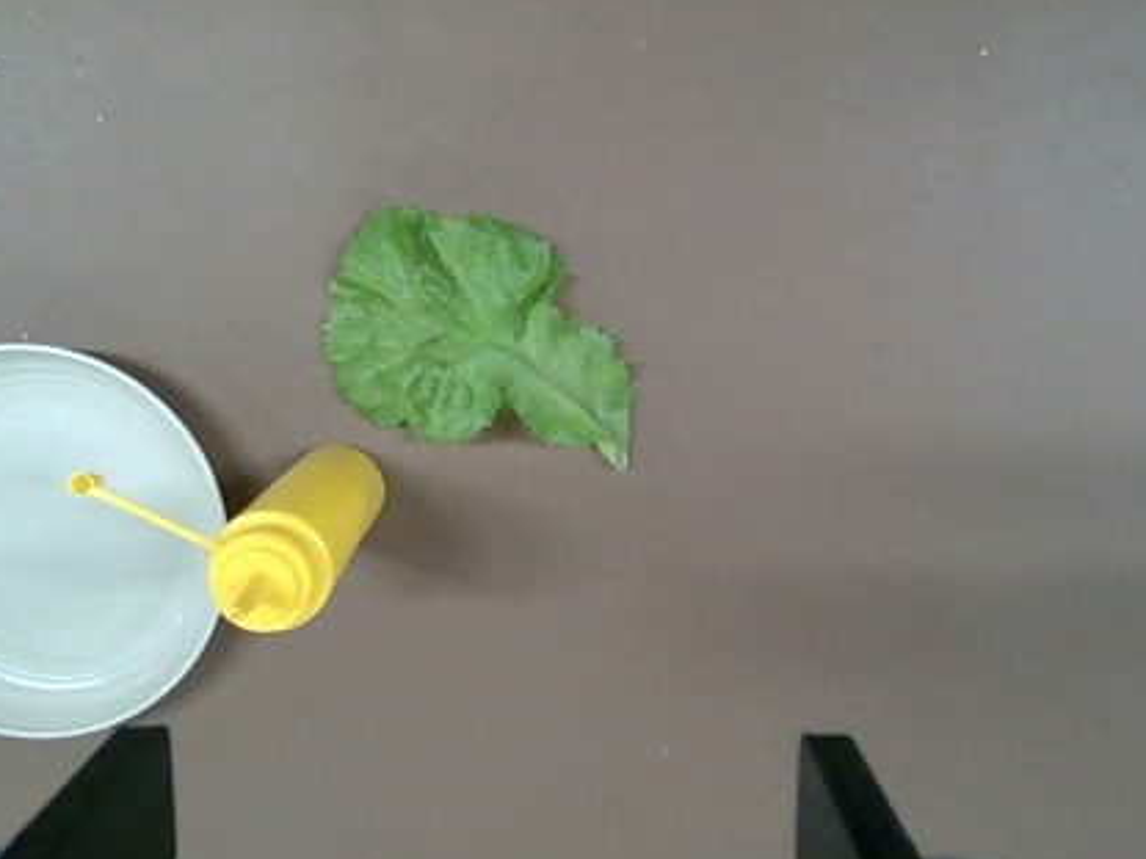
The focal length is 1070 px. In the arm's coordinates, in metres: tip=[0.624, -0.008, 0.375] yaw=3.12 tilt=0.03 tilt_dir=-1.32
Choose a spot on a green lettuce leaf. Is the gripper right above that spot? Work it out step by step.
Green lettuce leaf: at (451, 335)
Spot straight below the gripper: (542, 430)
Offset right in the picture ≈ -0.044 m
Offset up in the picture ≈ 0.047 m
Picture right, in the arm's axes = (cos(yaw), sin(yaw)) = (cos(3.12), sin(3.12)) = (-1.000, 0.022)
Picture up, in the arm's axes = (-sin(yaw), cos(yaw)) = (-0.022, -1.000)
Move = offset right × picture right + offset up × picture up = -0.044 × (-1.000, 0.022) + 0.047 × (-0.022, -1.000) = (0.043, -0.048) m
New position = tip + move = (0.624, -0.008) + (0.043, -0.048) = (0.667, -0.056) m
Length of the move = √(0.043² + (-0.048)²) = 0.064 m
Lined up (within 0.02 m)? 0.064 ≥ 0.02, so no
